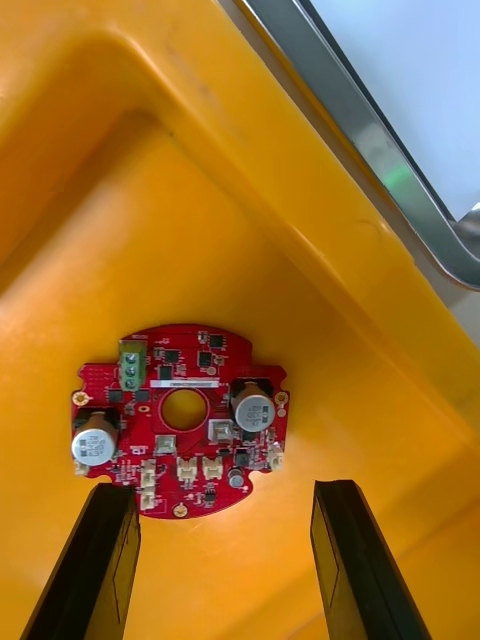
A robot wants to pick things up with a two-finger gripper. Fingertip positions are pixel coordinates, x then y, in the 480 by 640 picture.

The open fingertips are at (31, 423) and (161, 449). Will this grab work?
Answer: Yes

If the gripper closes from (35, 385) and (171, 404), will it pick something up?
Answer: No

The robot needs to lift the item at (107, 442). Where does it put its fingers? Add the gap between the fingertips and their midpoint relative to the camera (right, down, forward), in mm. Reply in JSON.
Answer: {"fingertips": [[52, 414], [146, 442]], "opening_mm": 39, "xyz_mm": [-52, 48, 158]}

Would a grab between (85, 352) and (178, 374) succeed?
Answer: Yes

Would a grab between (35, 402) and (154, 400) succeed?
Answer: No

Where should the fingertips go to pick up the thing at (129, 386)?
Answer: [[93, 363], [174, 360]]

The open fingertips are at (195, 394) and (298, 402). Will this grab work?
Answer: Yes

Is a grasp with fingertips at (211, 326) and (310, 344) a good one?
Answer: No

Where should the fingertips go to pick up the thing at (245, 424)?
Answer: [[206, 416], [290, 381]]

